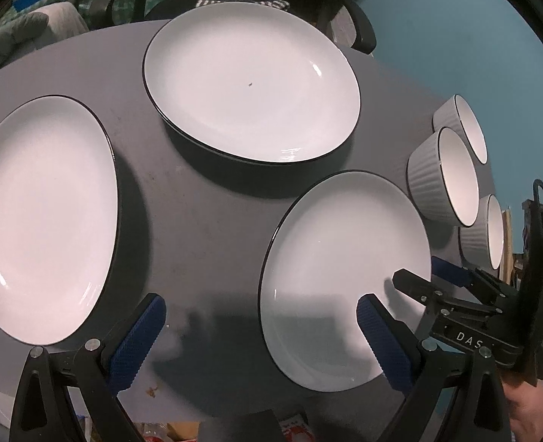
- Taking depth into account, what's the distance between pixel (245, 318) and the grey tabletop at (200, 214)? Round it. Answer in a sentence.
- I get 8 cm.
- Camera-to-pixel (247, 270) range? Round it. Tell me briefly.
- Around 16 cm.
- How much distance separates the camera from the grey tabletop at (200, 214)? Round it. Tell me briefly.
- Approximately 16 cm.
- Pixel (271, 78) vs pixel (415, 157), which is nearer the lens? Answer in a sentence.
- That's pixel (271, 78).
